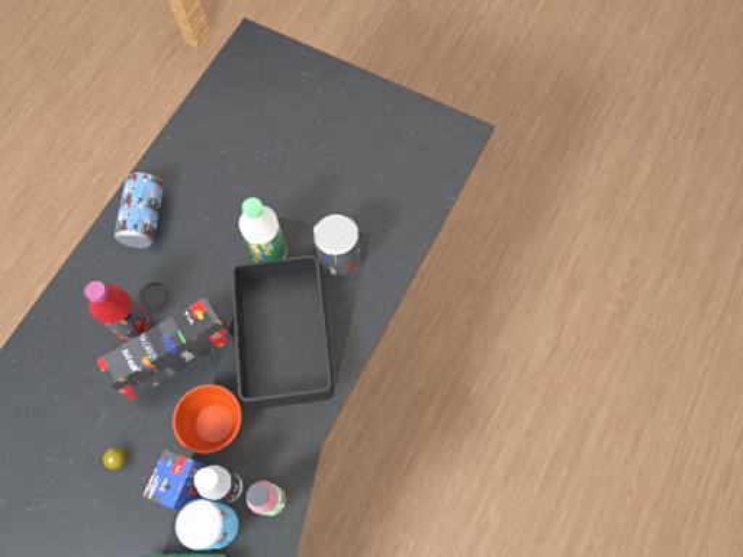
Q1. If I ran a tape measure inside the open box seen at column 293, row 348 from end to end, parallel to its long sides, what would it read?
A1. approx. 22.6 centimeters

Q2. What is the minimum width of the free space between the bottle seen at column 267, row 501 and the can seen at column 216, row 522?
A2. approx. 3.6 centimeters

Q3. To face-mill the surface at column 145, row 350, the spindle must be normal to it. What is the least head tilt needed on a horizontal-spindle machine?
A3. approx. 90 degrees

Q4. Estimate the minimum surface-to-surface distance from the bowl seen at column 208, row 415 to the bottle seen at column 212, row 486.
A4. approx. 2.7 centimeters

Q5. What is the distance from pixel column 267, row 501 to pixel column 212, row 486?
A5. approx. 8.1 centimeters

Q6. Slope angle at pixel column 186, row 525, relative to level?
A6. approx. 1 degree

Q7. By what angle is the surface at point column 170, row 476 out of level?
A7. approx. 0 degrees

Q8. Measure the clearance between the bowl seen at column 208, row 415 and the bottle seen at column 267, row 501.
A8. approx. 8.1 centimeters

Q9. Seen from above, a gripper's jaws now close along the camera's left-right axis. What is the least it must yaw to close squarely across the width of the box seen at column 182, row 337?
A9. approx. 60 degrees

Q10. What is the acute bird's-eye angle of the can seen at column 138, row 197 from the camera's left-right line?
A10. approx. 87 degrees

